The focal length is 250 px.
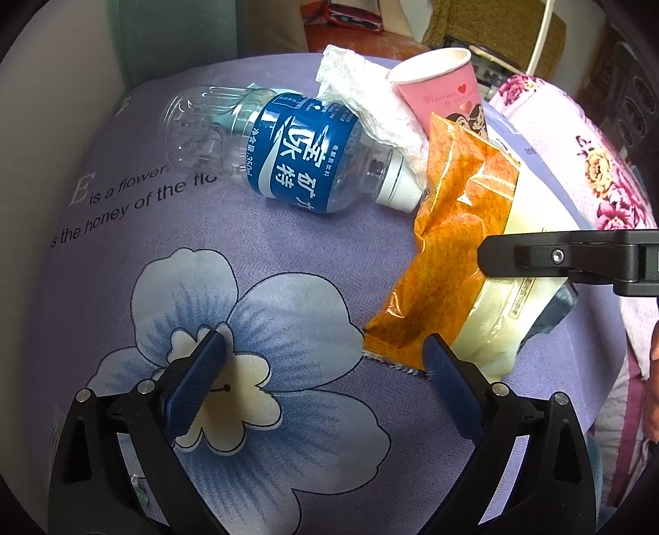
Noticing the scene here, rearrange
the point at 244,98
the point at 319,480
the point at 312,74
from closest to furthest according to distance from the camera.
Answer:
the point at 319,480, the point at 244,98, the point at 312,74

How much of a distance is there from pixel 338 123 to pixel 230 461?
16.9 centimetres

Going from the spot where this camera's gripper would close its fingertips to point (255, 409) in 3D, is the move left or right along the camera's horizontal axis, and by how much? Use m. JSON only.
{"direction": "left", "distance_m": 0.030}

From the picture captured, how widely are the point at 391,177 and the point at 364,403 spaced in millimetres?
116

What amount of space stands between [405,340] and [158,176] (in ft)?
0.683

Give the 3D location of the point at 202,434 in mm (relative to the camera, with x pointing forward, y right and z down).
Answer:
(91, -57, 80)

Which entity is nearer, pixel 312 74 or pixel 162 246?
pixel 162 246

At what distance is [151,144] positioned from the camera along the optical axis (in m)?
0.183

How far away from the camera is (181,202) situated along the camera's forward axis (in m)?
0.152

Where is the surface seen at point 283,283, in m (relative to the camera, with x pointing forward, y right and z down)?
(0.129, -0.020, 0.008)

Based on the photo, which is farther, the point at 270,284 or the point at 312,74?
the point at 312,74

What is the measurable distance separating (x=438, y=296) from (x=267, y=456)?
106 millimetres

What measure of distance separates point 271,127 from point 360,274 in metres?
0.091

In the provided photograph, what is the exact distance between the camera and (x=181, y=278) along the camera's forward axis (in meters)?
0.127

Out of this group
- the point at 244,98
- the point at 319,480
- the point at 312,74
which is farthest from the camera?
the point at 312,74

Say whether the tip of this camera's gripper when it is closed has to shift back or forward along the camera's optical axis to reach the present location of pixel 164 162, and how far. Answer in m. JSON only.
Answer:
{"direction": "forward", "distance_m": 0.040}

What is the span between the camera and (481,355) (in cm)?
9.5

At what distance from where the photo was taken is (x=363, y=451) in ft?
0.308

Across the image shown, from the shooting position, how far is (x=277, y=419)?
99 mm

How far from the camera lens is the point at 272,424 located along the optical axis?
9.8 cm

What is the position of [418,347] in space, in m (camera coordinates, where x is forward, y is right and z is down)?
(0.111, 0.046, 0.038)

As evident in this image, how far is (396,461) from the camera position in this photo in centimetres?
9.1

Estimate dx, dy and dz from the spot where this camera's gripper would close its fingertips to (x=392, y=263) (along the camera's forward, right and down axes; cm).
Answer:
(1.0, 4.0, -3.7)

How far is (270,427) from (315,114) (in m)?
0.150

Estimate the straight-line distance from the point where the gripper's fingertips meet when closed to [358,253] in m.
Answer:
0.049

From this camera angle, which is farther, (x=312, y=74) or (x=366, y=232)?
(x=312, y=74)

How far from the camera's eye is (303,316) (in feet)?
0.401
